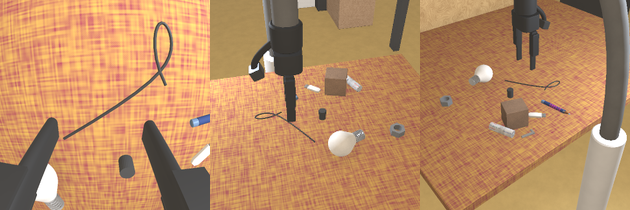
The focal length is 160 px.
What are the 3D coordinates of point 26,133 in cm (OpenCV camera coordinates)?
(-10.6, 3.8, 19.8)

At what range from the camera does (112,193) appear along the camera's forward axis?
0.24 m

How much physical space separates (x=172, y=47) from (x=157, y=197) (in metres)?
0.24

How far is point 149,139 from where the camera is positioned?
3.92 inches

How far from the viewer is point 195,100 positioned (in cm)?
18.3

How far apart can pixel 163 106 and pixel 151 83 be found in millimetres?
32

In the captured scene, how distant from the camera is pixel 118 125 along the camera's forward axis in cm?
19.4

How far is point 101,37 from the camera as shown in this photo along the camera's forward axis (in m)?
0.16

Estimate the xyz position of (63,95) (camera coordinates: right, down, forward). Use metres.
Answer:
(-0.047, -0.011, 0.181)

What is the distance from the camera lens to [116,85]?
0.18m

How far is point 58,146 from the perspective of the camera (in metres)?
0.20

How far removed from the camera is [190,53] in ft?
0.54

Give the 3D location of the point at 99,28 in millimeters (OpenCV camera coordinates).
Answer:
(-6, -80, 157)

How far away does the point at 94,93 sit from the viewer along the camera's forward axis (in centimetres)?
18.1
